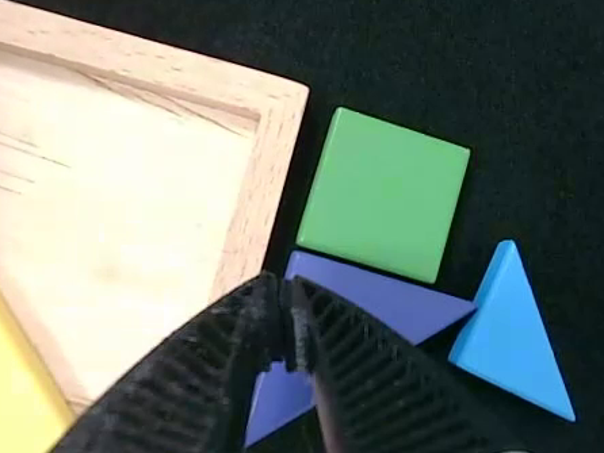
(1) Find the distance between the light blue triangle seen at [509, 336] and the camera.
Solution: 5.9 inches
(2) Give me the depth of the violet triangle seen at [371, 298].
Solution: 5.8 inches
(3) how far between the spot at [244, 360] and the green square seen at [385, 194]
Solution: 2.4 inches
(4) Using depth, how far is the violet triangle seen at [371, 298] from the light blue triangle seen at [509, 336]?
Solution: 1.4 inches
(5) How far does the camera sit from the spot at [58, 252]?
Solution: 5.8 inches
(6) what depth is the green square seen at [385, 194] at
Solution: 5.9 inches
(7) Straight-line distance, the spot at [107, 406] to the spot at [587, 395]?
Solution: 4.9 inches
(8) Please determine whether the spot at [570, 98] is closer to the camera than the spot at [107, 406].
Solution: no
